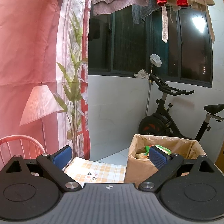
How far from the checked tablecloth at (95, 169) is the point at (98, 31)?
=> About 1.435 m.
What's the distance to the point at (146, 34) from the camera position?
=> About 1.748 m.
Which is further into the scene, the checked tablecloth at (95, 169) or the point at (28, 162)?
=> The checked tablecloth at (95, 169).
